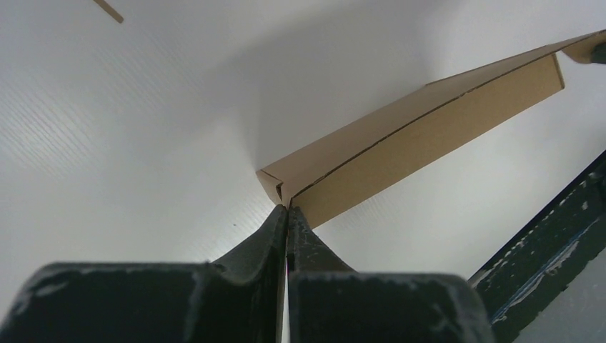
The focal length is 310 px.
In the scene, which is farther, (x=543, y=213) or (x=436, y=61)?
(x=543, y=213)

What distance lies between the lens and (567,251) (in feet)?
1.35

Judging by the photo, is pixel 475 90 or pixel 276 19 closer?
pixel 475 90

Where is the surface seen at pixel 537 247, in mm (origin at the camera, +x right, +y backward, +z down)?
(309, -400, 97)

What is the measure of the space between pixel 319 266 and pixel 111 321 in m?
0.05

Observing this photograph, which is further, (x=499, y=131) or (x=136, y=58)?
(x=499, y=131)

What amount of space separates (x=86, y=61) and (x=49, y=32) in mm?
30

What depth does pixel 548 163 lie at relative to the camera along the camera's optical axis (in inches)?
15.14

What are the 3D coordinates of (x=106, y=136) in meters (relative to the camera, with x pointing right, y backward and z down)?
(-0.161, -0.252, -0.031)

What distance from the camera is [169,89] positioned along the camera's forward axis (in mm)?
258

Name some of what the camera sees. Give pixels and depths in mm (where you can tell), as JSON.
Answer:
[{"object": "thin stick", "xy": [107, 9]}, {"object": "box", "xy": [429, 136], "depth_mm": 182}]

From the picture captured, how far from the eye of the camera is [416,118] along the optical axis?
179 millimetres

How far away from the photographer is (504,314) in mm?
401

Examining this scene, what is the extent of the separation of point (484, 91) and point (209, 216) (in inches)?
9.40

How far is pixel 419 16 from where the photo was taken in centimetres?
30.4

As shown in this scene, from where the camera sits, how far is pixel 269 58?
27.4 centimetres

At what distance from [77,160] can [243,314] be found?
266 mm

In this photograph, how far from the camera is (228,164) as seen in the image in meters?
0.28
